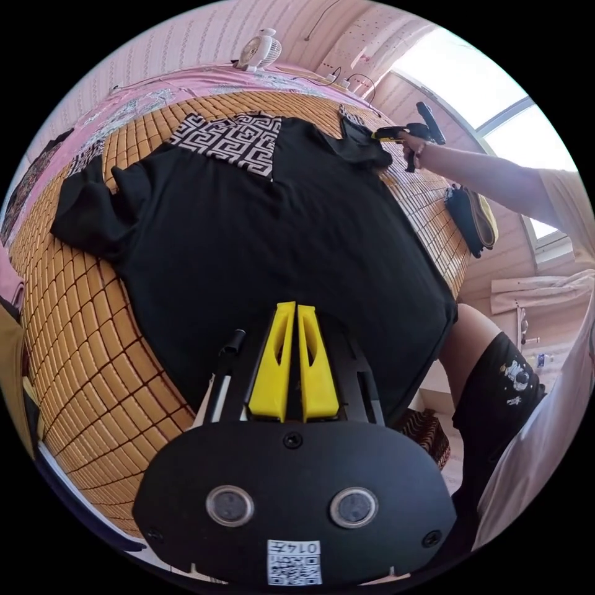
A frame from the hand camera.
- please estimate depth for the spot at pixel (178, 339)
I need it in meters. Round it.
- Approximately 0.14 m.
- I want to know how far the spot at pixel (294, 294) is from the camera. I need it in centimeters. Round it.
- It's roughly 18 cm from the lens.
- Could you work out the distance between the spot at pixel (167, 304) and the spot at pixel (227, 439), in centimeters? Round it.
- Around 14 cm, point to point.
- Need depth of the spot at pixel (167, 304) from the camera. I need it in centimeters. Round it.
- I'd say 14 cm.
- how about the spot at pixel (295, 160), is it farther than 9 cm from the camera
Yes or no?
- yes
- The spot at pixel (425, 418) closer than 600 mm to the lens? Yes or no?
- yes
